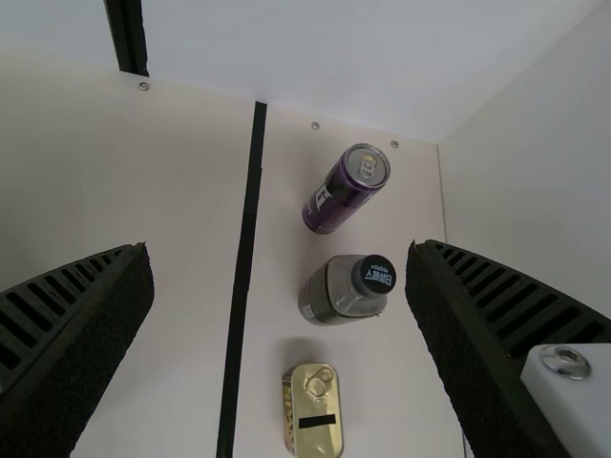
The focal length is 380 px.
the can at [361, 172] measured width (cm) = 5.4
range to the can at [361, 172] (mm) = 403
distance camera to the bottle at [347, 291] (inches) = 14.4
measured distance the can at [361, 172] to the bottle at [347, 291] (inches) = 5.1
